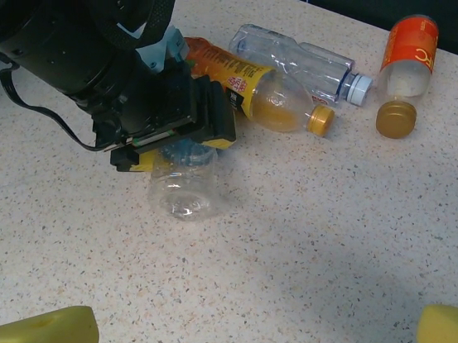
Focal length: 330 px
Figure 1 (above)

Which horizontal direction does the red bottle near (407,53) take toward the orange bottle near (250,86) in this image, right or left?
Left.
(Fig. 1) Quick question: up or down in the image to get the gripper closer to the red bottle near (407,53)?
Up.
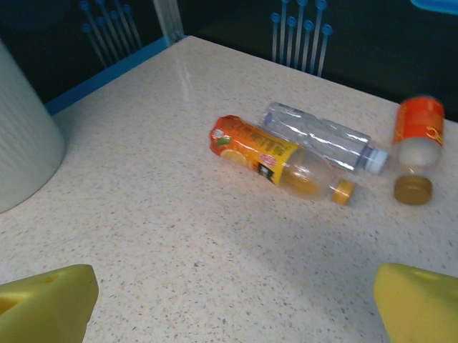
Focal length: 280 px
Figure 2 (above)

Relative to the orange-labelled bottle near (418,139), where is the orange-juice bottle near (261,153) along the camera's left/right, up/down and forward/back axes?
Left 19.8 centimetres, down 1.7 centimetres, forward 1.3 centimetres.
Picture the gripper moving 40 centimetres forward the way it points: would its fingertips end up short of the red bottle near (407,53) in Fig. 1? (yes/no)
No.
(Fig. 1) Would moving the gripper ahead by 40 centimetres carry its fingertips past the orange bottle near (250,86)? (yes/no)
Yes.
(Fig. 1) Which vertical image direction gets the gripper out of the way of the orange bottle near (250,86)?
Down.
